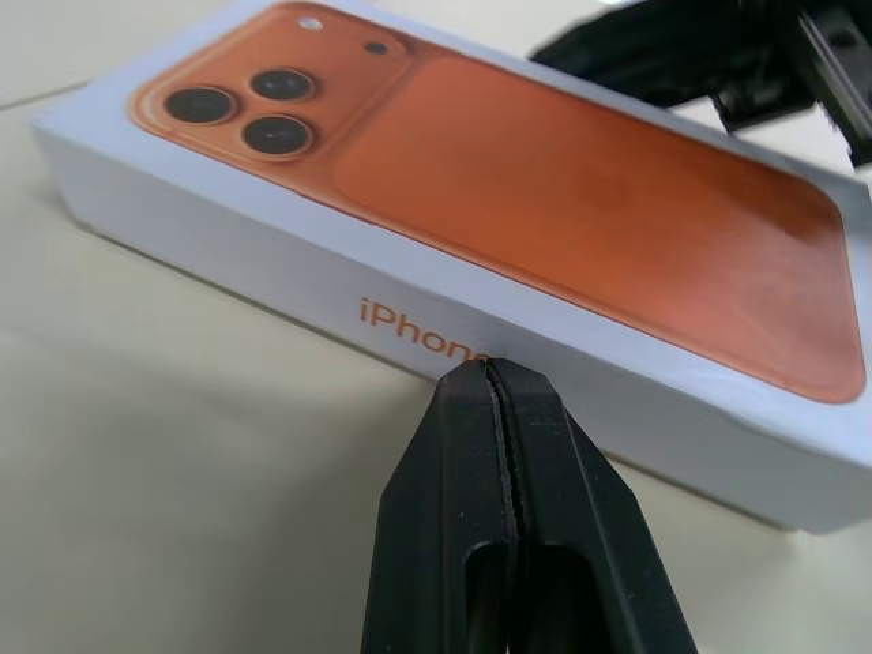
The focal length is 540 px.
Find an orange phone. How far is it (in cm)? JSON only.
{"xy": [703, 248], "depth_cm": 11.0}
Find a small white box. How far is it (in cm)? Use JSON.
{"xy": [782, 455], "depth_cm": 8.9}
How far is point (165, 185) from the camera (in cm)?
9.8
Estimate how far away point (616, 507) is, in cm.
6.2
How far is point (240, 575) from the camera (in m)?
0.082
